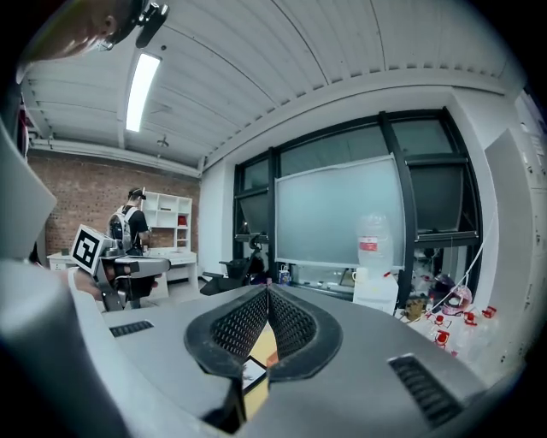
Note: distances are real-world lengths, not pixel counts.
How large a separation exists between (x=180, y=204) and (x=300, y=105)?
2818 millimetres

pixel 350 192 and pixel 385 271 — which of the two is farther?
pixel 350 192

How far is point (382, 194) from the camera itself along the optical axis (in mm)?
1133

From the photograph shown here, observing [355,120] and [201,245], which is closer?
[355,120]

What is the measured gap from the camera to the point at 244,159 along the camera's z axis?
92.77 inches

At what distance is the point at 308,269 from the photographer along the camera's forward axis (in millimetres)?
1767

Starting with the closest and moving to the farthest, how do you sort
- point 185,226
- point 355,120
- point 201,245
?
point 355,120 → point 185,226 → point 201,245

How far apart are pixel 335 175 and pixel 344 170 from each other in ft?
0.428

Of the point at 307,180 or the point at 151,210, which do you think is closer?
the point at 307,180

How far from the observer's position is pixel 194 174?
264.4 centimetres

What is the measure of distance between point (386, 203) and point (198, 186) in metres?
3.634

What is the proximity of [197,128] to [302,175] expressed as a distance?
1909 millimetres

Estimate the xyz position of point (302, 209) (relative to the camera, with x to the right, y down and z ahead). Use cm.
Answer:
(42.6, -16.6, 171.5)

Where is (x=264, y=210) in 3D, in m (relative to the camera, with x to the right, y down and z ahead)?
(-0.102, -0.190, 2.150)

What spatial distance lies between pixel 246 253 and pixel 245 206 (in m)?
0.929

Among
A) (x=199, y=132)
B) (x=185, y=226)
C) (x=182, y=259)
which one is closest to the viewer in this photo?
(x=199, y=132)

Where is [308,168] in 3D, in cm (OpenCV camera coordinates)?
(55.8, -76.4, 176.6)

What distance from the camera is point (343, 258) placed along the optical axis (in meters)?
1.368

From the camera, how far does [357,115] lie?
3.802 feet

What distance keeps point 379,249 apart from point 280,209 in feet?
4.588

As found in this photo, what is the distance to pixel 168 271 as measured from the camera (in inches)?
89.12

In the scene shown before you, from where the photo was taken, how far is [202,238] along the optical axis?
8.901 ft

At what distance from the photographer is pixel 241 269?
199.2 centimetres
